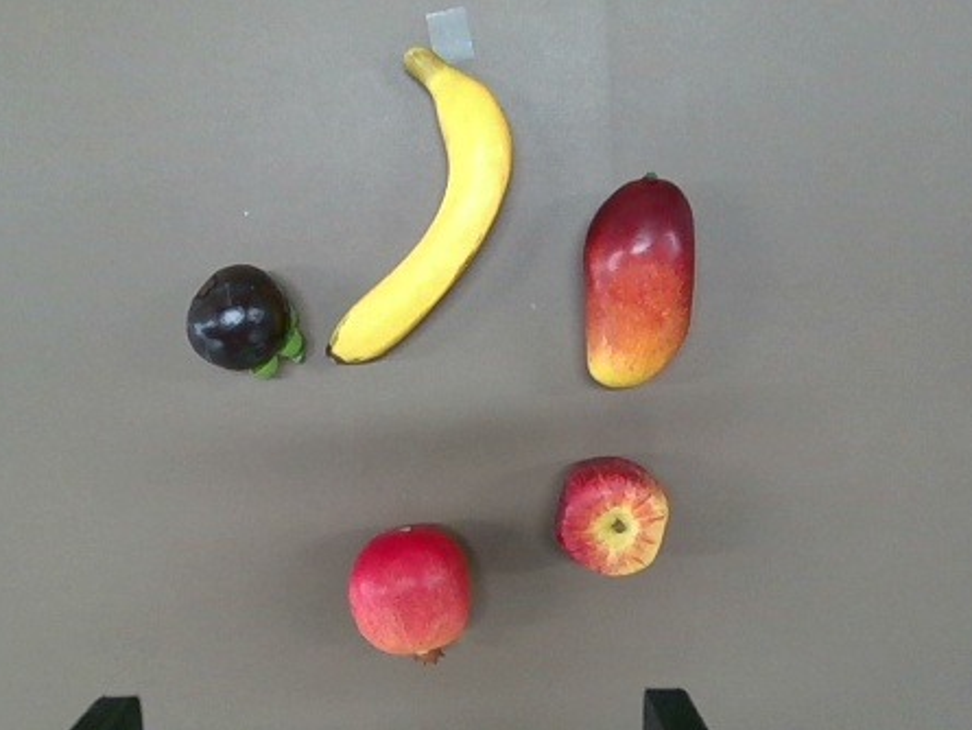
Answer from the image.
Q: To make the apple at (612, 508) bump the pomegranate by a sideways shove, should the shove go rightward or leftward, as the camera sees it?
A) leftward B) rightward
A: A
Q: To crop the pomegranate out of this picture while leaving the apple in, which edge, right or left, should the crop come from?
A) left B) right
A: A
